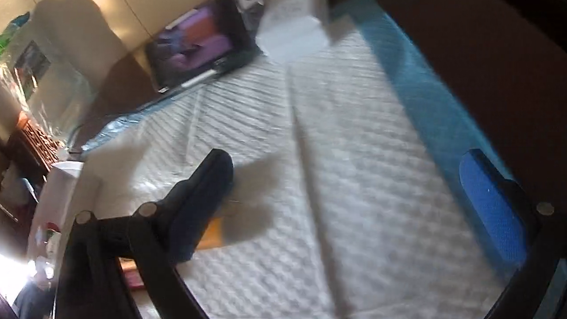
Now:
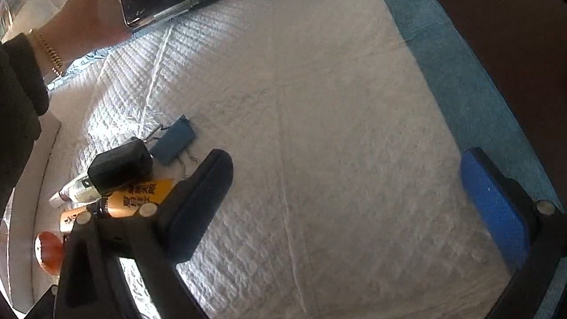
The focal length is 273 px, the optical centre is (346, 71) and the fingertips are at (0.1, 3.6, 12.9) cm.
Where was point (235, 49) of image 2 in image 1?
[259, 110]
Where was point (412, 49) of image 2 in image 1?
[402, 96]
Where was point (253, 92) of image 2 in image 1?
[278, 145]
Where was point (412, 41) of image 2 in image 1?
[401, 89]
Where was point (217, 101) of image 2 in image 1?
[249, 155]
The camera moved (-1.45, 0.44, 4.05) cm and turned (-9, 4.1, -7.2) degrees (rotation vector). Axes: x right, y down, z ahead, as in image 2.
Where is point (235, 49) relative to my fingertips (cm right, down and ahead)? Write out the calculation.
Same point in image 1: (259, 110)
Lens distortion: small
Corrected for the turn = (259, 110) rotated by (9, -4.1, 7.2) degrees = (236, 55)
Shift in y = 55 - 49 = 6 px, too small to triangulate
Depth: about 19.2 cm
Right of the camera: about -8.3 cm
Down from the camera: about -1.6 cm
From the fingertips = (right, down, depth) - fingertips = (-8.3, -1.6, 19.2) - (0.1, 3.6, 12.9) = (-8.4, -5.2, 6.3) cm
Between the fingers? no
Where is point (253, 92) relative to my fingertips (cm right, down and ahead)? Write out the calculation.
Same point in image 1: (278, 145)
Lens distortion: small
Corrected for the turn = (278, 145) rotated by (9, -4.1, 7.2) degrees = (253, 92)
Shift in x = 253 - 253 = 0 px, too small to triangulate
Depth: about 16.1 cm
Right of the camera: about -5.7 cm
Down from the camera: about 1.3 cm
From the fingertips = (right, down, depth) - fingertips = (-5.7, 1.3, 16.1) - (0.1, 3.6, 12.9) = (-5.8, -2.3, 3.2) cm
Between the fingers? no
